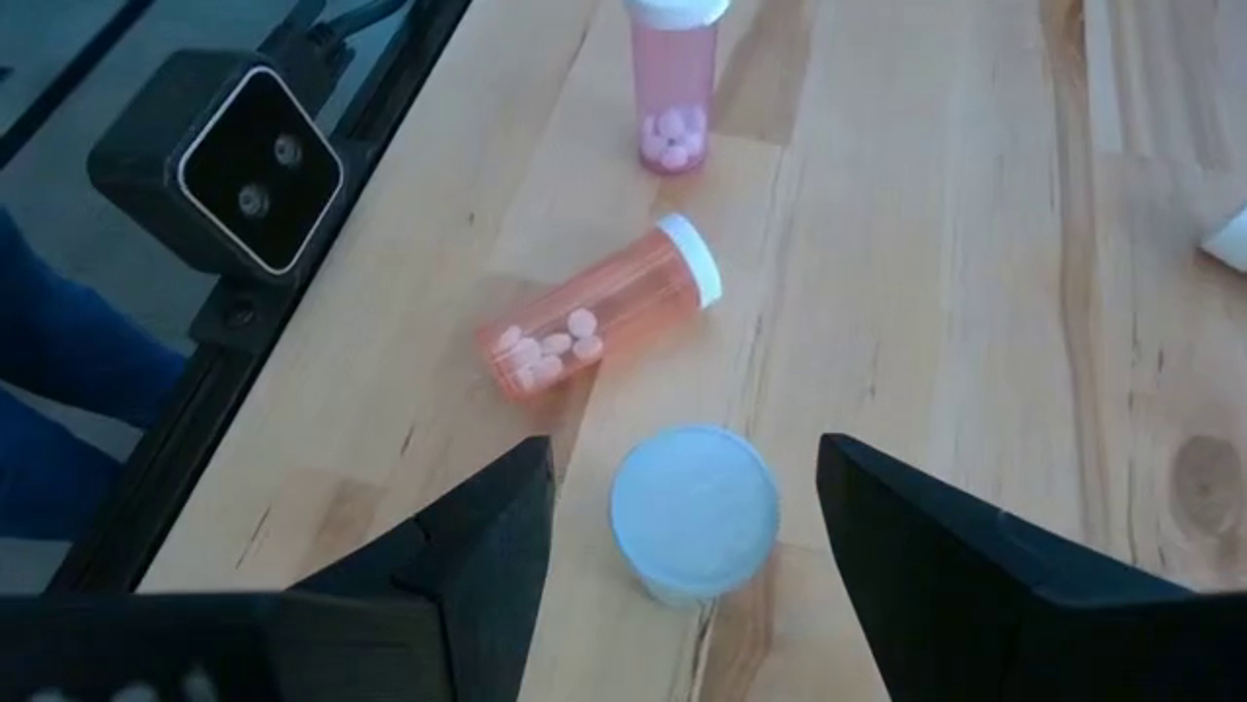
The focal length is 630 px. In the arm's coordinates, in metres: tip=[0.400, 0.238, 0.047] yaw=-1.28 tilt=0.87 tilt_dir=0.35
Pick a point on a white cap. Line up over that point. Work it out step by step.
White cap: at (696, 511)
Where the gripper would land: (696, 458)
Error right in the image: about 0.000 m
Error up in the image: about -0.011 m
Image right, in the arm's axes = (cos(yaw), sin(yaw)) = (cos(-1.28), sin(-1.28)) = (0.287, -0.958)
Image up, in the arm's axes = (-sin(yaw), cos(yaw)) = (0.958, 0.287)
Move = error right * image right + error up * image up = 0.000 * (0.287, -0.958) + (-0.011) * (0.958, 0.287) = (-0.011, -0.003) m
Target = tip + move = (0.400, 0.238) + (-0.011, -0.003) = (0.389, 0.235) m
Distance to move = sqrt((-0.011)^2 + (-0.003)^2) = 0.011 m
Lined up before moving (within 0.02 m)? 0.011 < 0.02, so yes
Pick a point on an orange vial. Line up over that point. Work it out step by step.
Orange vial: at (595, 322)
Where the gripper would land: (696, 458)
Error right in the image: about -0.024 m
Error up in the image: about 0.053 m
Image right, in the arm's axes = (cos(yaw), sin(yaw)) = (cos(-1.28), sin(-1.28)) = (0.287, -0.958)
Image up, in the arm's axes = (-sin(yaw), cos(yaw)) = (0.958, 0.287)
Move = error right * image right + error up * image up = -0.024 * (0.287, -0.958) + 0.053 * (0.958, 0.287) = (0.044, 0.038) m
Target = tip + move = (0.400, 0.238) + (0.044, 0.038) = (0.444, 0.276) m
Distance to move = sqrt(0.044^2 + 0.038^2) = 0.058 m
Lined up before moving (within 0.02 m)? 0.058 >= 0.02, so no
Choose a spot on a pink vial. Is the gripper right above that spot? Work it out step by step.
Pink vial: at (673, 80)
Where the gripper would land: (696, 458)
Error right in the image: about -0.002 m
Error up in the image: about 0.110 m
Image right, in the arm's axes = (cos(yaw), sin(yaw)) = (cos(-1.28), sin(-1.28)) = (0.287, -0.958)
Image up, in the arm's axes = (-sin(yaw), cos(yaw)) = (0.958, 0.287)
Move = error right * image right + error up * image up = -0.002 * (0.287, -0.958) + 0.110 * (0.958, 0.287) = (0.105, 0.033) m
Target = tip + move = (0.400, 0.238) + (0.105, 0.033) = (0.505, 0.271) m
Distance to move = sqrt(0.105^2 + 0.033^2) = 0.110 m
Lined up (within 0.02 m)? 0.110 >= 0.02, so no
